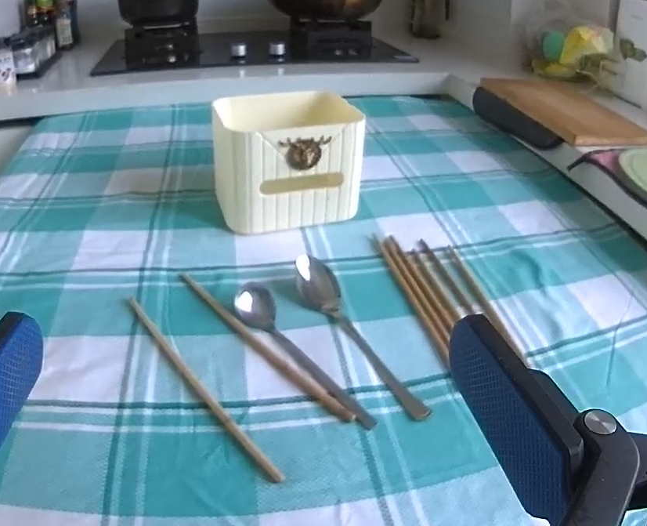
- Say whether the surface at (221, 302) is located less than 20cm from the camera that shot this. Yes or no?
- No
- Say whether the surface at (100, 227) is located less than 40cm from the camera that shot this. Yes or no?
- No
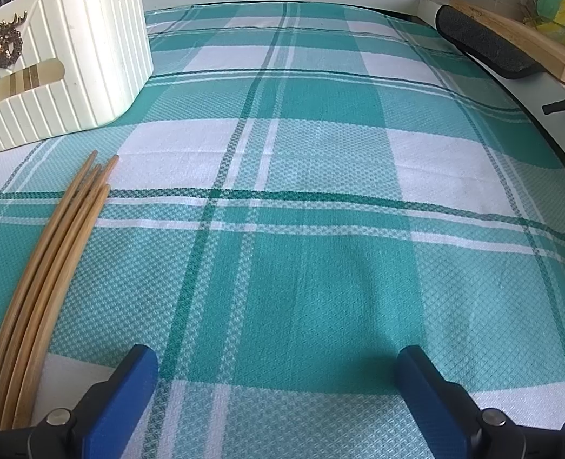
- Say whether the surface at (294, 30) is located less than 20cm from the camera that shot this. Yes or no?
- No
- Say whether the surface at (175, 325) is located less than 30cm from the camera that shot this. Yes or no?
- Yes
